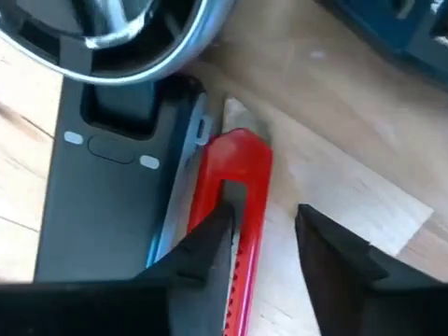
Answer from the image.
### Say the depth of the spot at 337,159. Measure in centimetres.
9.8 cm

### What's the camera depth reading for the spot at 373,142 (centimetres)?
9.5 cm

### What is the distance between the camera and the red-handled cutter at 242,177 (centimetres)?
9.7 cm

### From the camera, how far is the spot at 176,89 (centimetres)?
8.7 cm

